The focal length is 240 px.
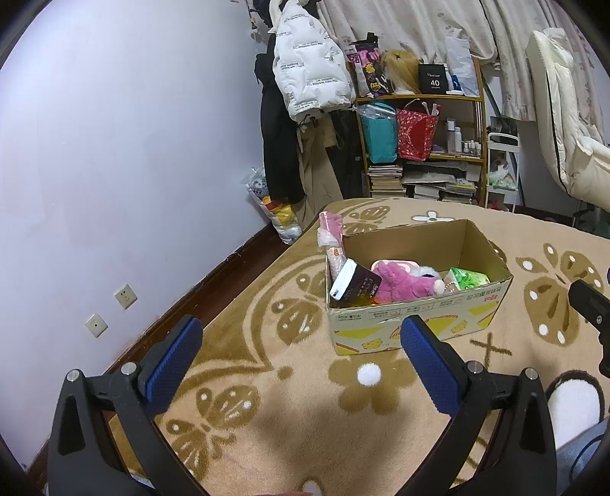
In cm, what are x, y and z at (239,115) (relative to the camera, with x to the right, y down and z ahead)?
(-36.2, -78.3, 118.2)

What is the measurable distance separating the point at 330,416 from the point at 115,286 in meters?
1.02

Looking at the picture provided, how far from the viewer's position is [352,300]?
0.883 ft

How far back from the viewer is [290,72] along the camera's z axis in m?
0.79

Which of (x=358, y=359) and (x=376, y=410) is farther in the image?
(x=358, y=359)

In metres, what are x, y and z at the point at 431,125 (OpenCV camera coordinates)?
(0.627, -0.596, 0.896)

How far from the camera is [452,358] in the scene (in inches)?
2.55

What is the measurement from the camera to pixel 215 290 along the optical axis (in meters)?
1.24

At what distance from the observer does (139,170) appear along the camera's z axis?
0.81 meters

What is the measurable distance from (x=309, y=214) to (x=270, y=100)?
0.68 m

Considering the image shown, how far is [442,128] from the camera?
3.319ft

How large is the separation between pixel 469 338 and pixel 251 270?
126.2cm

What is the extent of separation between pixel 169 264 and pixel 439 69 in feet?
5.47

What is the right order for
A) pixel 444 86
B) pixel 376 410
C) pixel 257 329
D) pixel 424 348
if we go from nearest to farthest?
1. pixel 424 348
2. pixel 376 410
3. pixel 257 329
4. pixel 444 86

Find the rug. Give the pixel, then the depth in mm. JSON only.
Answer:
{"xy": [267, 400], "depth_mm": 266}

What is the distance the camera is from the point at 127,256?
82.8 centimetres

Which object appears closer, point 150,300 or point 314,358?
point 314,358

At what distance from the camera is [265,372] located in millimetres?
320
